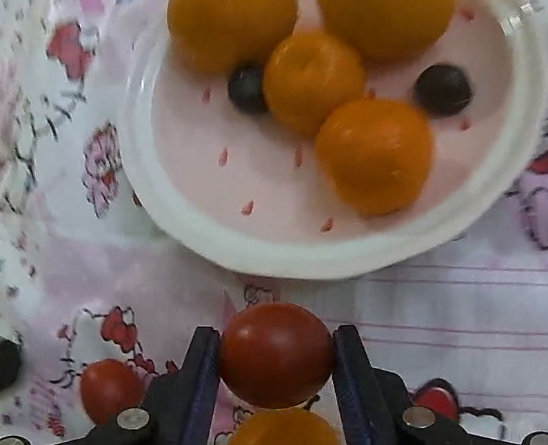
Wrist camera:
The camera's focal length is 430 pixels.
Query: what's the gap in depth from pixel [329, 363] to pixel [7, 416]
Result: 0.098 metres
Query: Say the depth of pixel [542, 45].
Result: 0.134 metres
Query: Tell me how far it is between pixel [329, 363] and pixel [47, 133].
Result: 0.216 metres
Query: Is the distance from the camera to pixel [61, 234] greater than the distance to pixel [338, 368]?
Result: Yep
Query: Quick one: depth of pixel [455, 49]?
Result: 0.168 metres
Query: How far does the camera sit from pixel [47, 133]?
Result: 0.230 metres
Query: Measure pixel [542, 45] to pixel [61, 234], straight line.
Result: 0.256 metres
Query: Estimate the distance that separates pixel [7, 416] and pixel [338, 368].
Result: 0.228 metres
